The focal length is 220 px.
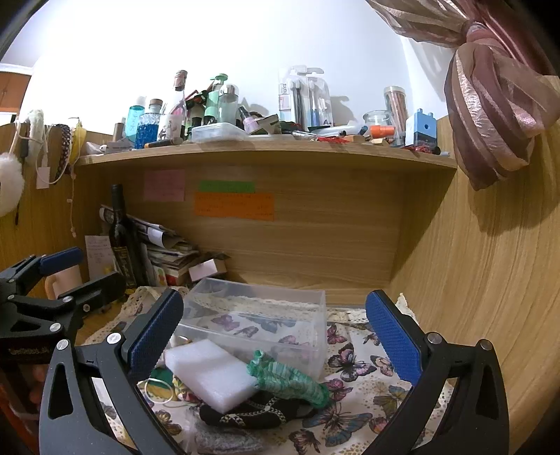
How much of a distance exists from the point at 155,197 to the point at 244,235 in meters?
0.288

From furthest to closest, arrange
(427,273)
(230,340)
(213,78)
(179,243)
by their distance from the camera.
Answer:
(179,243)
(213,78)
(427,273)
(230,340)

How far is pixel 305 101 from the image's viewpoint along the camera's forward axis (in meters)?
0.416

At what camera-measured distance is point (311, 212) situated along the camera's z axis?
50.8 centimetres

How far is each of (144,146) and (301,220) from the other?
37.9 centimetres

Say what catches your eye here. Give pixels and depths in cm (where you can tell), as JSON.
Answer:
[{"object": "green mesh sleeve", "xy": [290, 380]}, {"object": "tied curtain", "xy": [490, 123]}, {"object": "black patterned cloth", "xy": [244, 415], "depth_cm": 17.6}, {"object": "white foam block", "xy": [209, 376], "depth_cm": 21.1}]

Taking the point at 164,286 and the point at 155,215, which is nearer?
the point at 164,286

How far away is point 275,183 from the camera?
0.504 m

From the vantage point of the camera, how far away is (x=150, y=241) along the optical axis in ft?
1.463

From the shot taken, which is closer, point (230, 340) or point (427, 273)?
point (230, 340)

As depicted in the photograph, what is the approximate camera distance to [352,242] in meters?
0.508

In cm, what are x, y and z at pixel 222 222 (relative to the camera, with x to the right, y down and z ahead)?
(-13.2, -2.5, 54.0)

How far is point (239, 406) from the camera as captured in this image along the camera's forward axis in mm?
202

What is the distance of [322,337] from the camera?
293 millimetres

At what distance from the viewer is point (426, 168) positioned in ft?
0.974

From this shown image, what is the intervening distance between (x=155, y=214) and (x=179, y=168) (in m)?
0.155

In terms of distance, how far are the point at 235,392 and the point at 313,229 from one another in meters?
0.399

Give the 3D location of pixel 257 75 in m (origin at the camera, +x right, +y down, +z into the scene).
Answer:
(-0.046, -0.420, 0.467)
